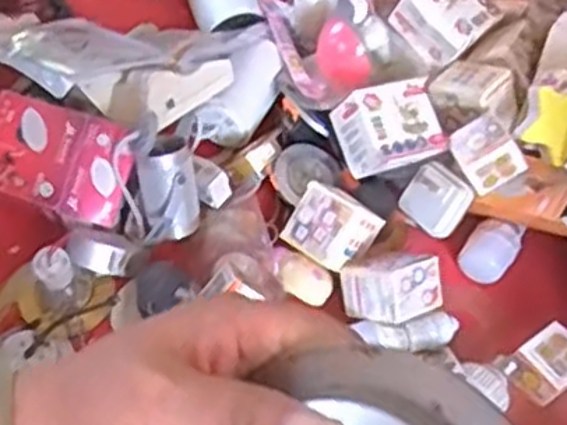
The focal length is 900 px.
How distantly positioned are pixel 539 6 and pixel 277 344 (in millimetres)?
857

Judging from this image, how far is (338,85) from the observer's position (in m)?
0.973

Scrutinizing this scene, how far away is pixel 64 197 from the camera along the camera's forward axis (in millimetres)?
893

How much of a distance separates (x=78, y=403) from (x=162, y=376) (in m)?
0.032

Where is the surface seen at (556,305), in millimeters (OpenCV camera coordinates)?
(287, 100, 1001)

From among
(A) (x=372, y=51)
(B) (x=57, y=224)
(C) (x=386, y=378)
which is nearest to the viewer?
(C) (x=386, y=378)

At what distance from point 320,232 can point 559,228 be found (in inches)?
9.23

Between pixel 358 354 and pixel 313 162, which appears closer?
pixel 358 354

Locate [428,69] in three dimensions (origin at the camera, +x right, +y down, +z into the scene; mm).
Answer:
(152, -152, 1008)

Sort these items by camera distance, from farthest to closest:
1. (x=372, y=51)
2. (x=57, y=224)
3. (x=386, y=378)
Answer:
(x=372, y=51) → (x=57, y=224) → (x=386, y=378)

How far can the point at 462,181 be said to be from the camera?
0.974 m

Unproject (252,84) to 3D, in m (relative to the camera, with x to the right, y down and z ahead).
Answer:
(-0.036, -0.138, 0.997)

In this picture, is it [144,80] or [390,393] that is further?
[144,80]

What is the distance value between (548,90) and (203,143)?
353 mm

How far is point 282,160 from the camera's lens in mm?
965

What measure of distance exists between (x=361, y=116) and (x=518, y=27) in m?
0.229

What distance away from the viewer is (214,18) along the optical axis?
3.434 feet

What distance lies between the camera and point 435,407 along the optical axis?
263 millimetres

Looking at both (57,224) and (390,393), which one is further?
(57,224)

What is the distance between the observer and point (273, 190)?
0.992m

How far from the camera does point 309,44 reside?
1029 mm

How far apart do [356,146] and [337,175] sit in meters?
0.076

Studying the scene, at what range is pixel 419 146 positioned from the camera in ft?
3.033
